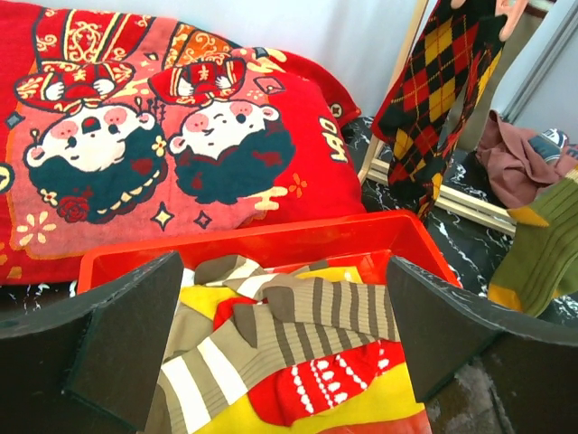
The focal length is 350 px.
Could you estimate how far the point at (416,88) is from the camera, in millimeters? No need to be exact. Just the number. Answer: 450
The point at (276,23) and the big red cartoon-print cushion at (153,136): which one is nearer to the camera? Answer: big red cartoon-print cushion at (153,136)
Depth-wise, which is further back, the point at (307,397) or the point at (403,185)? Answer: point at (403,185)
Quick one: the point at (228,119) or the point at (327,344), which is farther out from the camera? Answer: point at (228,119)
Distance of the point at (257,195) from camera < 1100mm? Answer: yes
